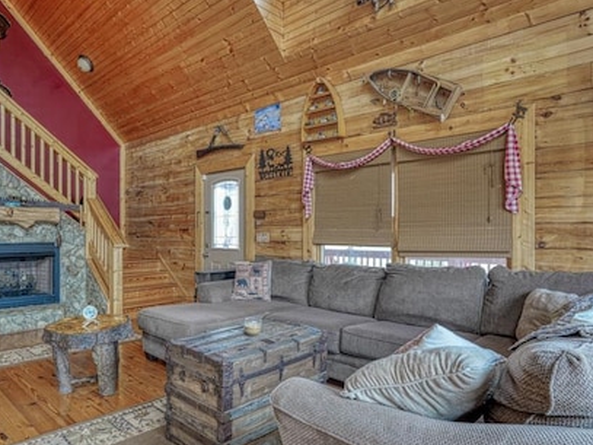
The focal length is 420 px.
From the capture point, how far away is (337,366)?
10.9ft

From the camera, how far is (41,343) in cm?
424

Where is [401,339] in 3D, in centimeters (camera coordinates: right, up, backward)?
(71, -81, -306)

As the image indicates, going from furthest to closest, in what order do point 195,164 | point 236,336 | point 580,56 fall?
1. point 195,164
2. point 580,56
3. point 236,336

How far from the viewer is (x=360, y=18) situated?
416cm

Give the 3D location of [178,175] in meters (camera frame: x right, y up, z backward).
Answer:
(-1.87, 0.73, -6.49)

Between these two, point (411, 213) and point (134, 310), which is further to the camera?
point (134, 310)

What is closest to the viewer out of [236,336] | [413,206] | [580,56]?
[236,336]

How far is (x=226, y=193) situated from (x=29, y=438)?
3.97m

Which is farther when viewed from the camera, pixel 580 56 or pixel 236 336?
pixel 580 56

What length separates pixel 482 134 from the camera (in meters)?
3.76

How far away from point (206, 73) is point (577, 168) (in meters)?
4.12

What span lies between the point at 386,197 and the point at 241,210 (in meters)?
2.09

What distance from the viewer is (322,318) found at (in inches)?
141

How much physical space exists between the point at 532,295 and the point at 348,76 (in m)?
2.74

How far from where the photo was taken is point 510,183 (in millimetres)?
3577

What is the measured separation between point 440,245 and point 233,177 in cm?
288

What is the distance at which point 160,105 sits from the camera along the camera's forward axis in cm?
634

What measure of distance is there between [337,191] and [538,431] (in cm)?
365

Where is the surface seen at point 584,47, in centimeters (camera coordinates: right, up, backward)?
(203, 125, -337)

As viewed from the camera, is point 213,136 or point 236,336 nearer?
point 236,336

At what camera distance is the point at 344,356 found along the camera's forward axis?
3.32 m

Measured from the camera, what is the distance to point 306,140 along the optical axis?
16.0ft
